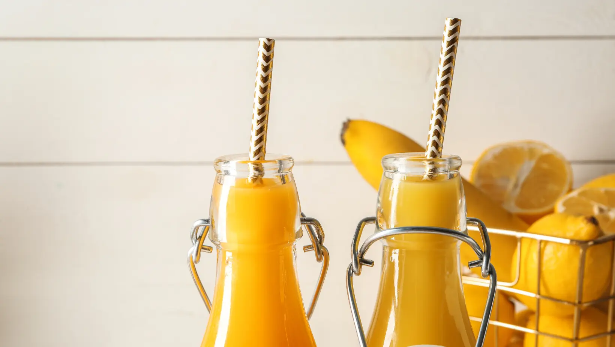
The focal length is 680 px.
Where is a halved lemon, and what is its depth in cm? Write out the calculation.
Pixel: (522, 177)
Endpoints: (472, 168), (570, 186)
Size in the image = sqrt((570 - 472)^2 + (186 - 168)^2) = 100 px
Actual size: about 5.7 cm
Distance = focal length * actual size / size in the image = 680 * 5.7 / 100 = 38.8 cm
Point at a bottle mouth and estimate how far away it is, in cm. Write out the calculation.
Pixel: (420, 163)
Endpoints: (382, 163), (461, 164)
Size in the image = sqrt((461 - 382)^2 + (164 - 163)^2) = 79 px
Actual size: about 3.0 cm
Distance = focal length * actual size / size in the image = 680 * 3.0 / 79 = 25.8 cm
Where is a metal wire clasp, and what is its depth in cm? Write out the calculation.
Pixel: (307, 225)
Endpoints: (189, 255), (327, 256)
Size in the image = sqrt((327 - 189)^2 + (256 - 255)^2) = 138 px
Actual size: about 5.9 cm
Distance = focal length * actual size / size in the image = 680 * 5.9 / 138 = 29.1 cm
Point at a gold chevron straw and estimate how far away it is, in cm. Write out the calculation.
Pixel: (261, 108)
Endpoints: (254, 181), (266, 39)
Size in the image = sqrt((266 - 254)^2 + (181 - 39)^2) = 143 px
Actual size: about 5.3 cm
Distance = focal length * actual size / size in the image = 680 * 5.3 / 143 = 25.2 cm
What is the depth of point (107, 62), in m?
0.43
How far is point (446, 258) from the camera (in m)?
0.26
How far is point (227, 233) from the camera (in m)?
0.26
